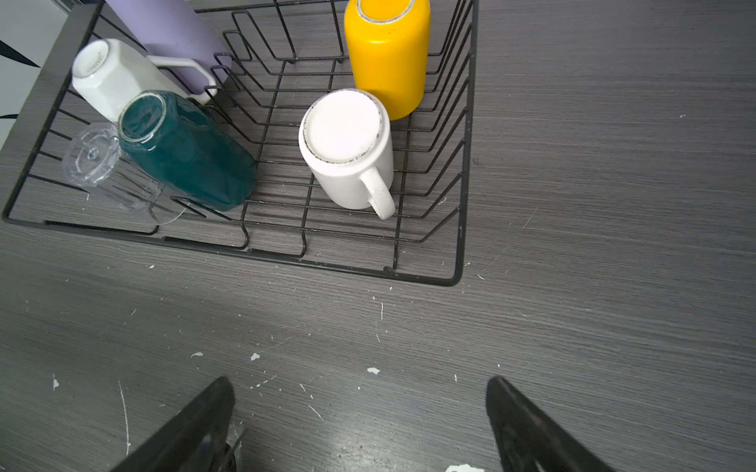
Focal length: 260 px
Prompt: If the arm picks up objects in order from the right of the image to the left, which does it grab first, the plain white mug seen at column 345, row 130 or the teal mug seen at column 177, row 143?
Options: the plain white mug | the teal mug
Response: the plain white mug

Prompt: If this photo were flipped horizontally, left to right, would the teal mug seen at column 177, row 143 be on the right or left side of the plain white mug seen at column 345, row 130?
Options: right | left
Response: right

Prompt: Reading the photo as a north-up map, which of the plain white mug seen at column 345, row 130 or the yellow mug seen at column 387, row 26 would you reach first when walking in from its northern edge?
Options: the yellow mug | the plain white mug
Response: the yellow mug

